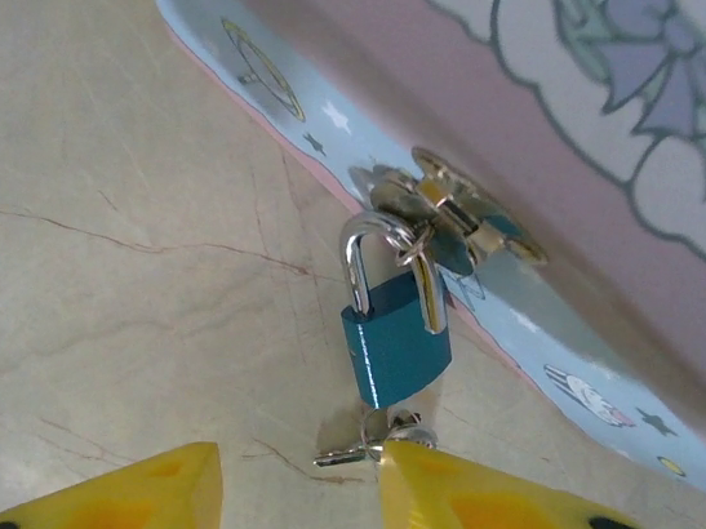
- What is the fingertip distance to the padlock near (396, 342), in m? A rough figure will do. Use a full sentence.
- The padlock near (396, 342) sits 0.04 meters from the gripper's fingertips.
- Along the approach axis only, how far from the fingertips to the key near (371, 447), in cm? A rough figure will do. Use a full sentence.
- Counting only the direction the gripper points, the key near (371, 447) is ahead of the jaw tips by 3 centimeters.
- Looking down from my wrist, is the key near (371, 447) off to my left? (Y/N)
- N.
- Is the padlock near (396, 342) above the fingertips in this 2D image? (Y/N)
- Y.
